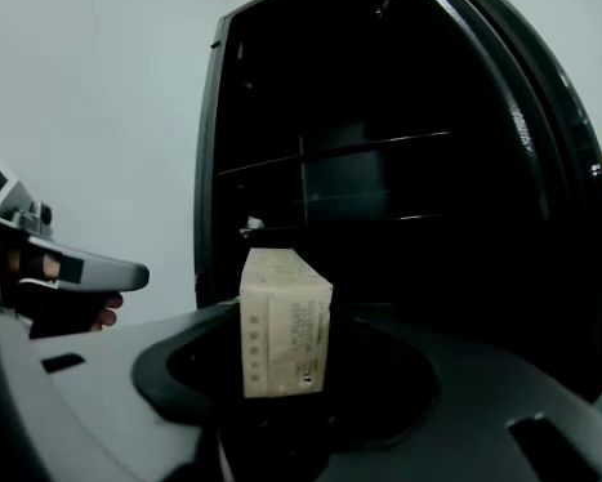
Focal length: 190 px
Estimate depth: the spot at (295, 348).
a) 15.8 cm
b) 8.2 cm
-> b)
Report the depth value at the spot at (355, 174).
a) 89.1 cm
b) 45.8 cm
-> b)
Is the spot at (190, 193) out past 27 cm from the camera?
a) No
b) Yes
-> b)
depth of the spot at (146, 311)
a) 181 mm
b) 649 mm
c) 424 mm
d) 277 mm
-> c)
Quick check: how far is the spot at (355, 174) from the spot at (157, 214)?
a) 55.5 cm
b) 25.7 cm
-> a)
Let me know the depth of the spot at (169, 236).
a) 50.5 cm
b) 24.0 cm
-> a)
